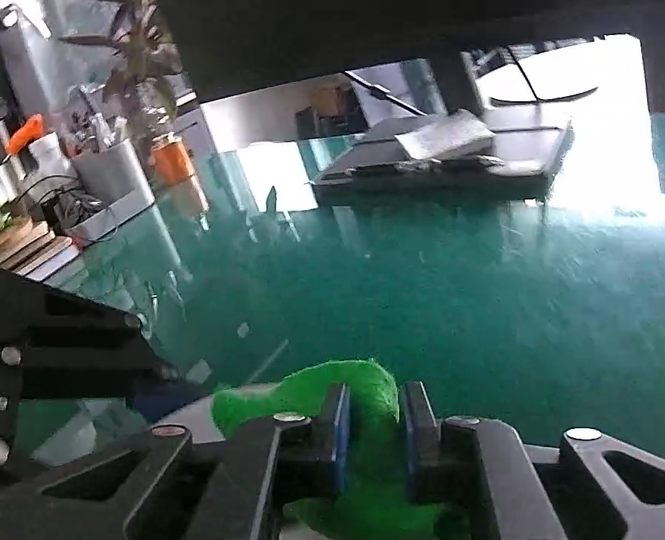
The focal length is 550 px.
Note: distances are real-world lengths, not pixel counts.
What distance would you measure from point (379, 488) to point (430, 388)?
15.2 cm

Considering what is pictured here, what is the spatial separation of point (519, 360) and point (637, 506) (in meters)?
0.201

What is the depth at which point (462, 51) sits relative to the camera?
0.397 metres

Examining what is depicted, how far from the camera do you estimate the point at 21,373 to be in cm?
17.4

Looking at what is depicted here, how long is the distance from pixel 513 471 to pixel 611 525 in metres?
0.017

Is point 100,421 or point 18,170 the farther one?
point 18,170

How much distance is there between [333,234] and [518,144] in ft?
0.582

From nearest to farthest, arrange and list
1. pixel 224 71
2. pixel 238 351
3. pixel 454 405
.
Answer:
pixel 454 405, pixel 238 351, pixel 224 71

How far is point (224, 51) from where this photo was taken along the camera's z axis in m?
0.527

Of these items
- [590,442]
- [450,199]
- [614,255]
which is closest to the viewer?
[590,442]

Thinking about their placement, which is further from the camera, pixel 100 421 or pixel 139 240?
pixel 139 240

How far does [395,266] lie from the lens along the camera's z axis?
1.201 feet

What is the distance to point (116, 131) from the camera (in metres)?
0.667

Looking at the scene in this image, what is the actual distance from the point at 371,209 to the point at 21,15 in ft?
3.697

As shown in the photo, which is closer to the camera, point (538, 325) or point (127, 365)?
point (127, 365)

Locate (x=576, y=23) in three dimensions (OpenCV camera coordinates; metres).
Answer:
(0.168, -0.175, 0.333)

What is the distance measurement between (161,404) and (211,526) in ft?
0.578

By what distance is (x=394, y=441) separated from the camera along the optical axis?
119 mm

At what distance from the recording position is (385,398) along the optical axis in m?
0.127

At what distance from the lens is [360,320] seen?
326 millimetres

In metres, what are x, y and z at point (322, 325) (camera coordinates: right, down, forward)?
(-0.006, 0.033, 0.335)

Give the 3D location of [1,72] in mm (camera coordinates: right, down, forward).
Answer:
(-781, -451, 1058)

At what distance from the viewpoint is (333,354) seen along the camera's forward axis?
30.6 centimetres
